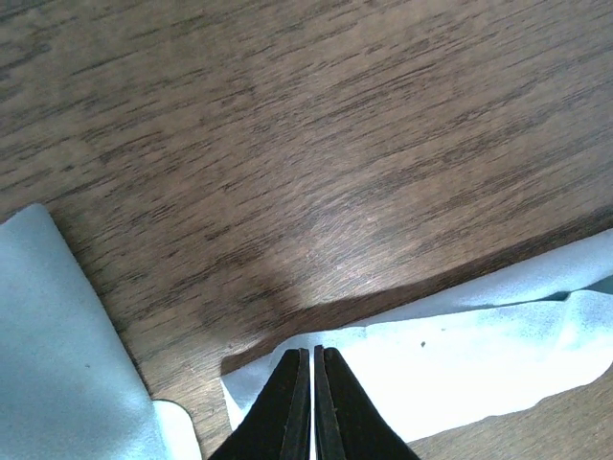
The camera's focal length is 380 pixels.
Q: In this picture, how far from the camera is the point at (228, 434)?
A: The depth is 11.4 centimeters.
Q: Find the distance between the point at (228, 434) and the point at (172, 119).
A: I'd say 9.2 centimeters.
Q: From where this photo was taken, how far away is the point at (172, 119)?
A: I'd estimate 8.6 centimeters.
